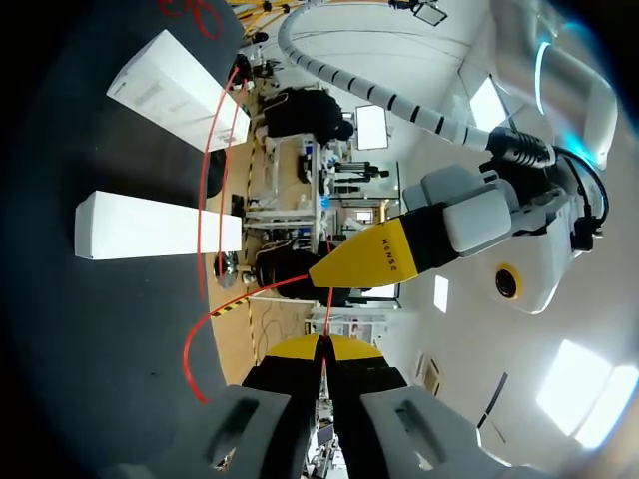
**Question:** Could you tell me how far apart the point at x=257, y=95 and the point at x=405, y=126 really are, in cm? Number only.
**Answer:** 306.8

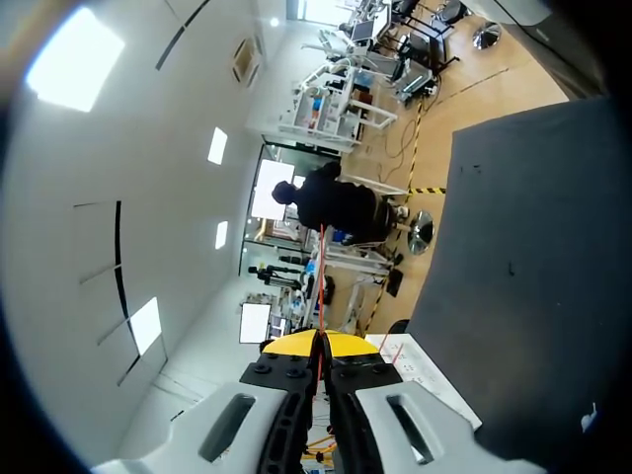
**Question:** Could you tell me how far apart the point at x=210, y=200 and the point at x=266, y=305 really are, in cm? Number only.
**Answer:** 226.1

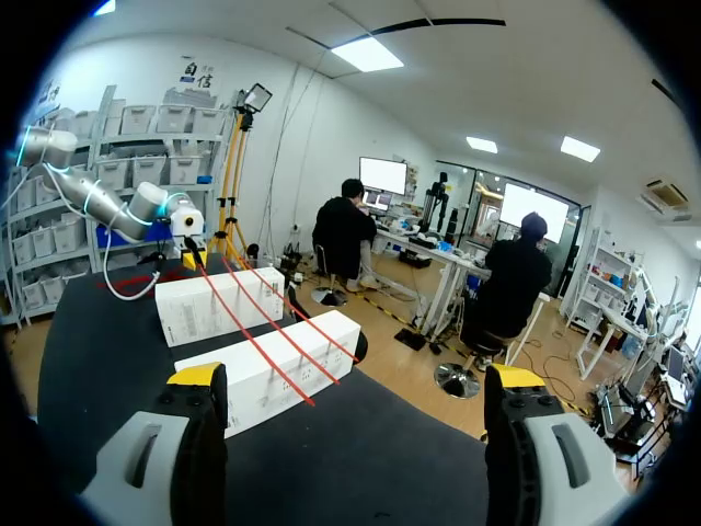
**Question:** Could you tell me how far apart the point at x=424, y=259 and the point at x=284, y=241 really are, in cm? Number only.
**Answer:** 234.9

